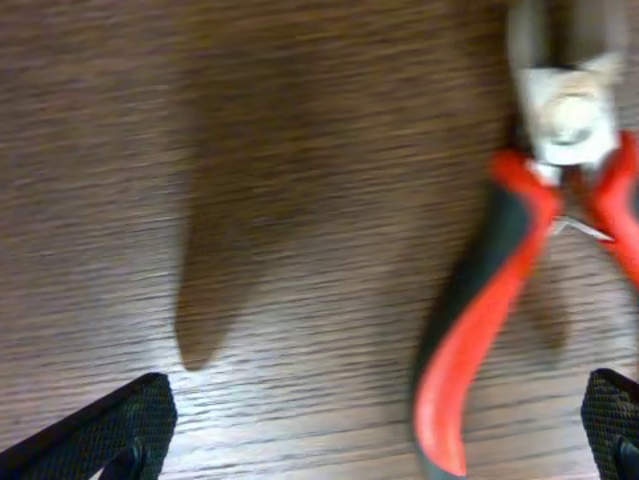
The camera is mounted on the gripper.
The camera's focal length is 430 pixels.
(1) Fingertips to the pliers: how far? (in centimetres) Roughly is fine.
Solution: roughly 7 cm
